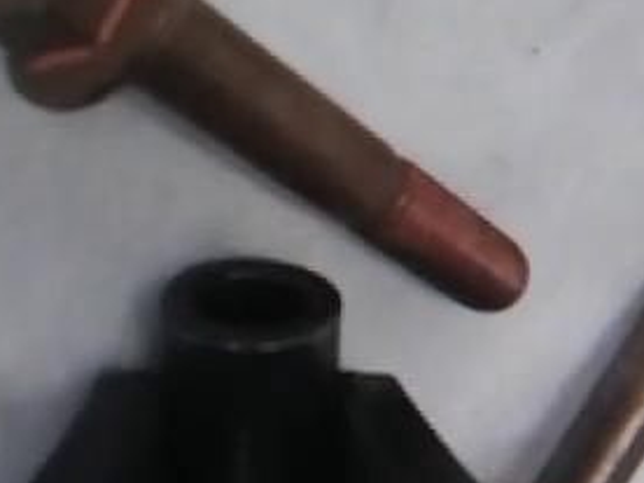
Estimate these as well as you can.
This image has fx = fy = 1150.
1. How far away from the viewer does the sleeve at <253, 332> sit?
0.104 m
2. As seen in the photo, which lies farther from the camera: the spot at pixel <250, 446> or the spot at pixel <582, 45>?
the spot at pixel <582, 45>
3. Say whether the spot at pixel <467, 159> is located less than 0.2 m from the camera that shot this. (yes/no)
yes
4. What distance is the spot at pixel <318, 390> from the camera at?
0.106 m
